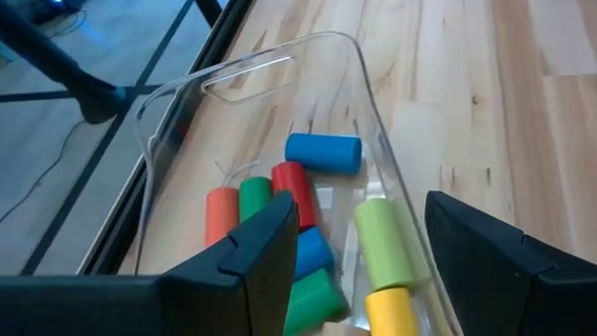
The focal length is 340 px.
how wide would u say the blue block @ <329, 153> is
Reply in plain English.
To fit around the blue block @ <329, 153>, the fingers should spread 1.2 inches.

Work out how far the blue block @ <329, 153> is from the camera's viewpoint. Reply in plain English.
The range from the camera to the blue block @ <329, 153> is 11.2 inches.

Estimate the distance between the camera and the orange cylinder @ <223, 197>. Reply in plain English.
Looking through the camera, the orange cylinder @ <223, 197> is about 11.1 inches away.

